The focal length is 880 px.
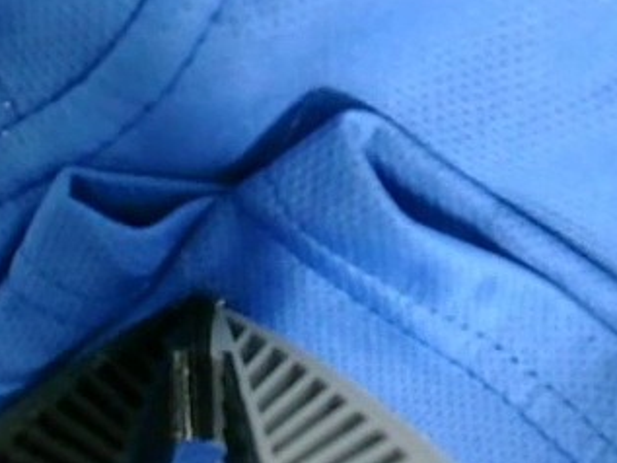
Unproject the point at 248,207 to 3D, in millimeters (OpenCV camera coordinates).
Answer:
(-8, -3, 121)

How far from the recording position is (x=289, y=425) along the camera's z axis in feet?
0.311

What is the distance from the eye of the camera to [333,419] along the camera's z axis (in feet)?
0.313

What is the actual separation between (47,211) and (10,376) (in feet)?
0.081

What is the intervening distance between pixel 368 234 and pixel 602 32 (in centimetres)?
3.9

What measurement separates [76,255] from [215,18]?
36 millimetres

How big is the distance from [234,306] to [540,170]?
4.6 cm

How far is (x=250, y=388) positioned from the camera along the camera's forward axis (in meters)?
0.101

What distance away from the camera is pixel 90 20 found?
106mm

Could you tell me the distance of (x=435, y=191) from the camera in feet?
0.400

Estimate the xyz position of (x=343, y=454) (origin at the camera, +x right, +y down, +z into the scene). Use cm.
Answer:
(0.3, 2.2, 9.0)

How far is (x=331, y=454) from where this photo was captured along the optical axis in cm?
9.1

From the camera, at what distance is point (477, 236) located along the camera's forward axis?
0.410ft

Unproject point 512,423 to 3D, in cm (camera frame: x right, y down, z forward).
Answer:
(2.9, 2.7, 13.2)

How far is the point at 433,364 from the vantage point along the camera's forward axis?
5.03 inches

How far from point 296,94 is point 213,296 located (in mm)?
31

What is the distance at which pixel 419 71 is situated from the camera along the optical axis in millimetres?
116

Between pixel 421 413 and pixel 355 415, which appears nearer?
pixel 355 415

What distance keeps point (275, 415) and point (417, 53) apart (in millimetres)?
50
